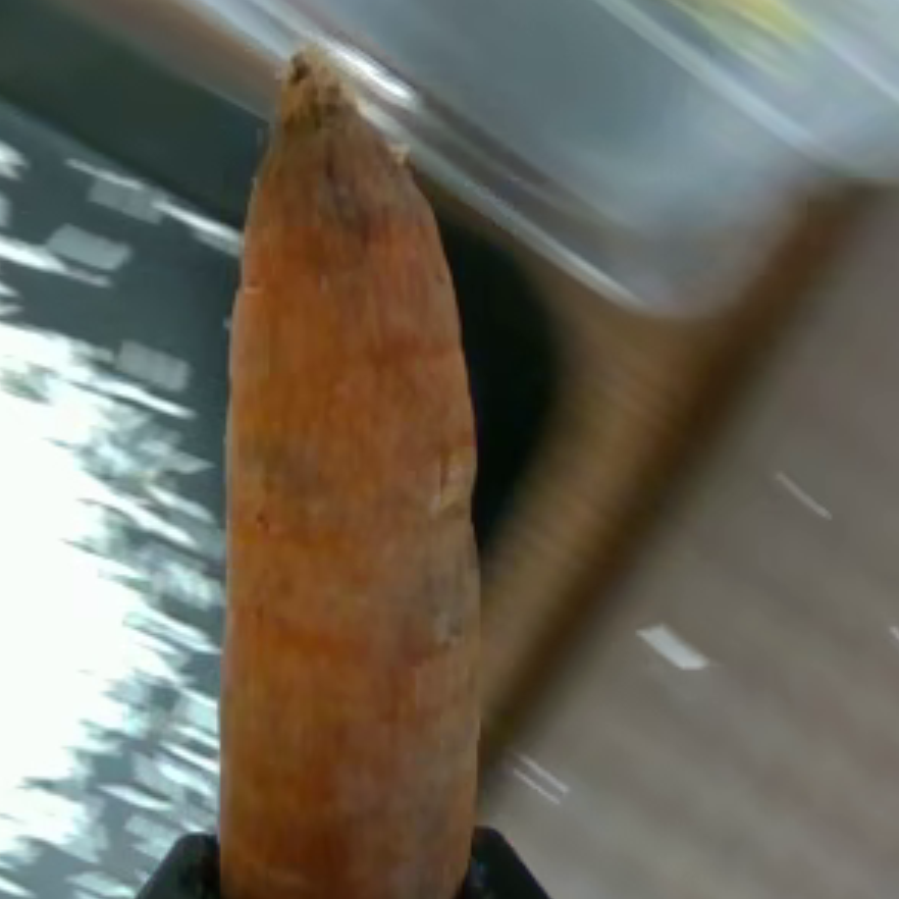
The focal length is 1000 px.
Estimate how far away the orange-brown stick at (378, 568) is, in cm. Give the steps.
Physical size ~ 1.8 cm
Edge pixels: (230, 568), (475, 568)
Apparent size = 475 - 230 = 245 px
Depth = focal length * physical size / apparent size = 1000 * 1.8 / 245 = 7.3 cm
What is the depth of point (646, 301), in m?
0.203
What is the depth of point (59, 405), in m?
0.191
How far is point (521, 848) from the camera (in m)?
0.210
